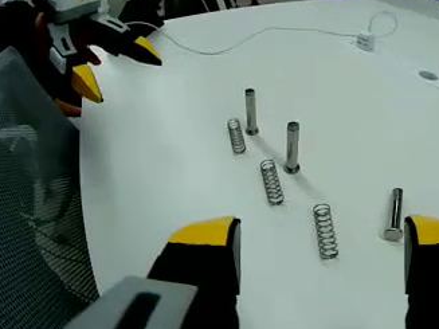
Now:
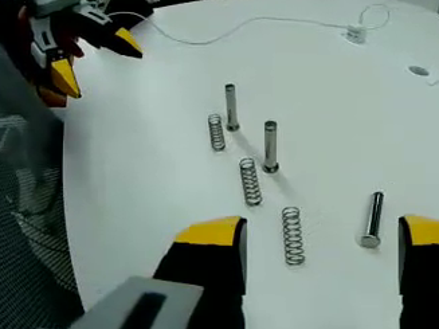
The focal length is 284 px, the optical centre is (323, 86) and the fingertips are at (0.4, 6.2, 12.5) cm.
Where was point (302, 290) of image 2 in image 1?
[317, 288]
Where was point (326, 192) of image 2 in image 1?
[347, 190]
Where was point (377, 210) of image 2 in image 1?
[398, 205]
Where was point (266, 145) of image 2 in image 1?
[288, 146]
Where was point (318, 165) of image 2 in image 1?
[338, 165]
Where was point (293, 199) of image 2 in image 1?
[316, 197]
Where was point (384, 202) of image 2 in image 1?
[403, 198]
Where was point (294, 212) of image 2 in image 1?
[325, 209]
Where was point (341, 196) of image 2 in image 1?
[360, 194]
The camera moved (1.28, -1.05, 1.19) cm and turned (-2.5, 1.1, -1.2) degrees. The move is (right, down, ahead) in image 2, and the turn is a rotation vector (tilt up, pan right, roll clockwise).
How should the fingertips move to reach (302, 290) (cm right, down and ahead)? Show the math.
Match in image 1: (317, 288)
Lens distortion: too large to triangulate
Estimated depth: about 17.3 cm
Right of the camera: about -1.5 cm
Down from the camera: about 15.4 cm
From the fingertips = (right, down, depth) - fingertips = (-1.5, 15.4, 17.3) - (0.4, 6.2, 12.5) = (-1.9, 9.2, 4.8) cm
Between the fingers? no
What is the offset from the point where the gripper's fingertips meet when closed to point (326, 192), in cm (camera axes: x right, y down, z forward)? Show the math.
Match in image 1: (347, 190)
Lens distortion: small
Without the rotation = (347, 190) rotated by (2.5, -1.1, 1.2) degrees = (339, 176)
Disparity in y = 176 - 192 = -16 px
Pixels from centre = 176 - 86 = 90 px
Depth = (focal length * move down - pixels from centre * move ahead) / disparity = (284 * (-1.05) - 90 * 1.19) / (-16) = (-298.2 - 107.1) / (-16) = -405.3 / (-16) = 25.3 cm
Right of the camera: about 0.3 cm
Down from the camera: about 9.9 cm
From the fingertips = (right, down, depth) - fingertips = (0.3, 9.9, 25.3) - (0.4, 6.2, 12.5) = (-0.1, 3.7, 12.8) cm
Between the fingers? no
